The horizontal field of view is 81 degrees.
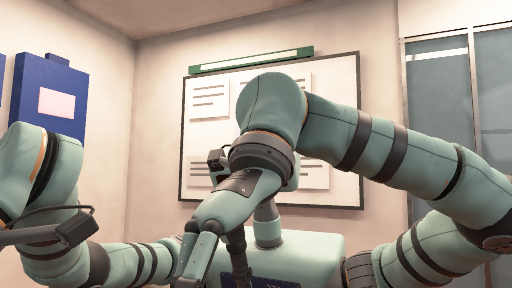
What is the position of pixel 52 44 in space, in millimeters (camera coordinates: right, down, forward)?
(-1819, -889, 2708)

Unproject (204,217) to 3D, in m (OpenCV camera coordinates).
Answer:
(-0.037, 0.053, 0.220)

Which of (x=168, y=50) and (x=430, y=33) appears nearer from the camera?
(x=430, y=33)

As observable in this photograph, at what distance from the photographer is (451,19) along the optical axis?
7.467ft

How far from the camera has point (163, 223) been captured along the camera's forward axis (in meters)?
3.160

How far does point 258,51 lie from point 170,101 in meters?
1.112

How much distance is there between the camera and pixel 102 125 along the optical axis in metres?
3.155

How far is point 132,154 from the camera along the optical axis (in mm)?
3438

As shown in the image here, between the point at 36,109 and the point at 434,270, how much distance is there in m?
2.868

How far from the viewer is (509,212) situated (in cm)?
32.0

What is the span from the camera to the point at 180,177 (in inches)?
120.22

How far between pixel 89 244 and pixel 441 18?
8.895 feet

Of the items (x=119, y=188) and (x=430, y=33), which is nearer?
(x=430, y=33)

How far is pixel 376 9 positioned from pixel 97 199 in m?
3.158

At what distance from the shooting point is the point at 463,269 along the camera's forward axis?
1.290 feet

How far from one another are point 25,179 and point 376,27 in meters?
2.746

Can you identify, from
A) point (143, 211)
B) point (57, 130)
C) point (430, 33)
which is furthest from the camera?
point (143, 211)

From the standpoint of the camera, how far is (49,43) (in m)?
2.684

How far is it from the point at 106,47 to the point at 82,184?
1.457 metres

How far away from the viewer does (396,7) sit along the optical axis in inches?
97.32

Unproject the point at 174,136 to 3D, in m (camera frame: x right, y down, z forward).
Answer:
(-0.868, -0.080, 3.228)

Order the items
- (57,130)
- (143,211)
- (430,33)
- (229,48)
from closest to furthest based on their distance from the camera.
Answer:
(430,33), (57,130), (229,48), (143,211)

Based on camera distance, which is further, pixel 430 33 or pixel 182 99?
pixel 182 99
